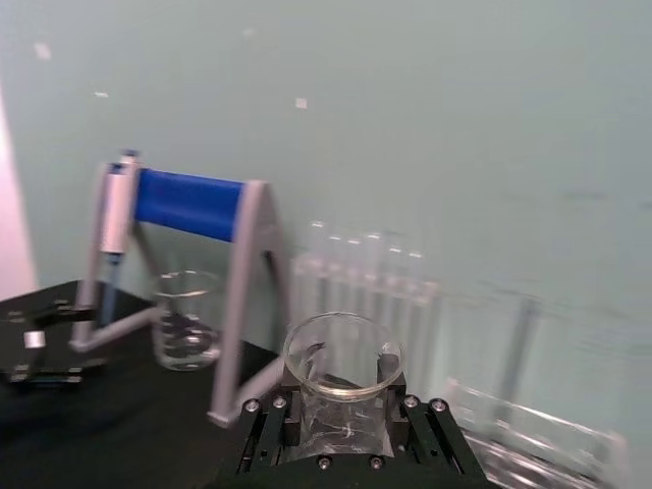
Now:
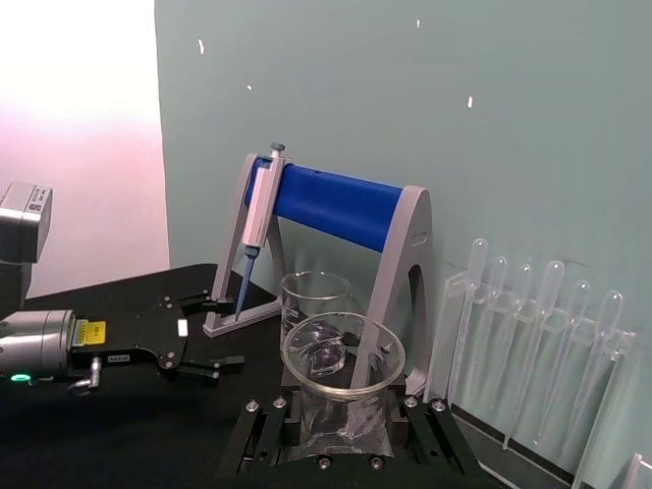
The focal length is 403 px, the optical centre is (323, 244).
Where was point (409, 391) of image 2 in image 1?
[281, 368]
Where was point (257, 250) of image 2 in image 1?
[120, 256]
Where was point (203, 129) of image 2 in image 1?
[55, 139]
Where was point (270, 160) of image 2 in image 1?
[124, 166]
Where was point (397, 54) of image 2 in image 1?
[237, 62]
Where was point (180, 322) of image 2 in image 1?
[33, 334]
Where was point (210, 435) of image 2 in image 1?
[82, 443]
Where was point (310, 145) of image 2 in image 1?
[168, 149]
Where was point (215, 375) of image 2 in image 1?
[74, 379]
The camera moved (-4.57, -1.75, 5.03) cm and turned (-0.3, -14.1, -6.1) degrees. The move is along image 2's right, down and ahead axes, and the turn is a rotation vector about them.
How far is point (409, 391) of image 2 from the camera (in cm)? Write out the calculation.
Match in image 1: (281, 368)
Lens distortion: small
Corrected for the turn = (281, 368) rotated by (0.3, 14.1, 6.1) degrees = (368, 366)
Shift in x = 368 − 409 = -41 px
Pixels from centre = 368 − 323 = 45 px
Depth = (focal length × move right − pixels from centre × move ahead) ÷ shift = (403 × (-4.57) − 45 × 5.03) ÷ (-41) = (-1841.71 − 226.35) ÷ (-41) = -2068.06 ÷ (-41) = 50.4 cm
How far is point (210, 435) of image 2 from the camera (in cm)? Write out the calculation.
Match in image 1: (82, 443)
Lens distortion: small
Corrected for the turn = (82, 443) rotated by (0.3, 14.1, 6.1) degrees = (185, 400)
Shift in y = 400 − 435 = -35 px
Pixels from centre = 400 − 244 = 156 px
Depth = (focal length × move down − pixels from centre × move ahead) ÷ shift = (403 × (-1.75) − 156 × 5.03) ÷ (-35) = (-705.25 − 784.68) ÷ (-35) = -1489.93 ÷ (-35) = 42.6 cm
